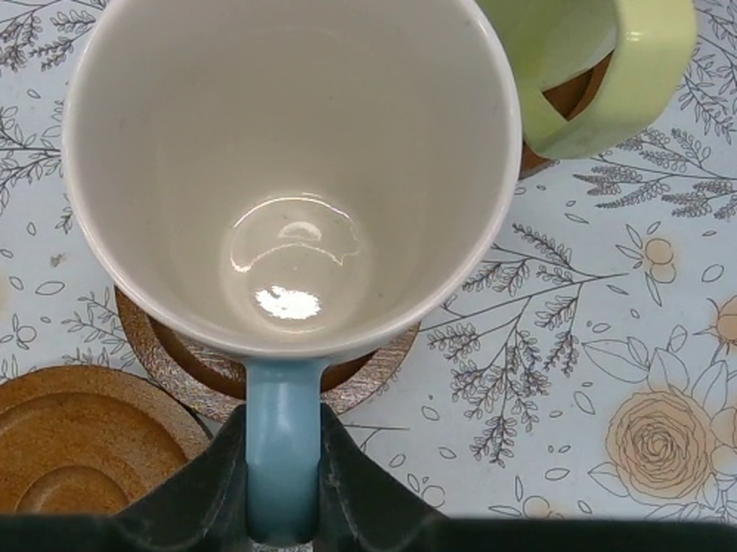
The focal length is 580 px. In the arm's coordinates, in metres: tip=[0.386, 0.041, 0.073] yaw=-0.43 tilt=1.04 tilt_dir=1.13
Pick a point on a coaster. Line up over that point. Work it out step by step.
Coaster: pixel (64, 439)
Where the gripper would land: (284, 417)
Offset right in the picture ≈ -0.075 m
Offset up in the picture ≈ -0.006 m
Picture right, in the arm's axes = (cos(yaw), sin(yaw)) = (cos(-0.43), sin(-0.43)) = (0.909, -0.417)
Picture up, in the arm's axes = (-sin(yaw), cos(yaw)) = (0.417, 0.909)
Move = offset right × picture right + offset up × picture up = -0.075 × (0.909, -0.417) + (-0.006) × (0.417, 0.909) = (-0.071, 0.026) m
New position = tip + move = (0.386, 0.041) + (-0.071, 0.026) = (0.315, 0.067) m
Length of the move = √((-0.071)² + 0.026²) = 0.076 m
Lined up to begin with (within 0.02 m)? 0.076 ≥ 0.02, so no
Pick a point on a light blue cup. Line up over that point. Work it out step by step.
Light blue cup: pixel (291, 152)
Where the gripper would land: (284, 417)
Offset right in the picture ≈ 0.002 m
Offset up in the picture ≈ 0.072 m
Picture right, in the arm's axes = (cos(yaw), sin(yaw)) = (cos(-0.43), sin(-0.43)) = (0.909, -0.417)
Picture up, in the arm's axes = (-sin(yaw), cos(yaw)) = (0.417, 0.909)
Move = offset right × picture right + offset up × picture up = 0.002 × (0.909, -0.417) + 0.072 × (0.417, 0.909) = (0.032, 0.065) m
New position = tip + move = (0.386, 0.041) + (0.032, 0.065) = (0.418, 0.106) m
Length of the move = √(0.032² + 0.065²) = 0.072 m
Lined up to begin with (within 0.02 m)? 0.072 ≥ 0.02, so no
